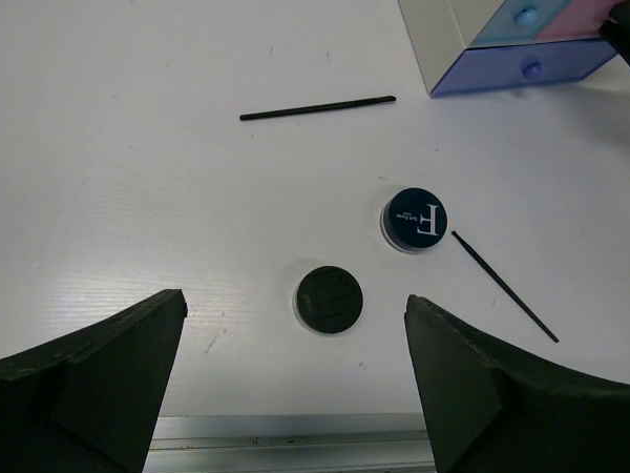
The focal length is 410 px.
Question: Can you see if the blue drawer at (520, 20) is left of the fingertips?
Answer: no

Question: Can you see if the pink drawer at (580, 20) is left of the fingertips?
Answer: no

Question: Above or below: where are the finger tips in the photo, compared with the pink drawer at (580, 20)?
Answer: below

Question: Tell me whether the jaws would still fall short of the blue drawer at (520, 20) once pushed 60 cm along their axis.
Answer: no

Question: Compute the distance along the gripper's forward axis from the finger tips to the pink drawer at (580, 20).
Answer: 35.1 cm

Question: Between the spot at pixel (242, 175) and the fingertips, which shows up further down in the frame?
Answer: the fingertips

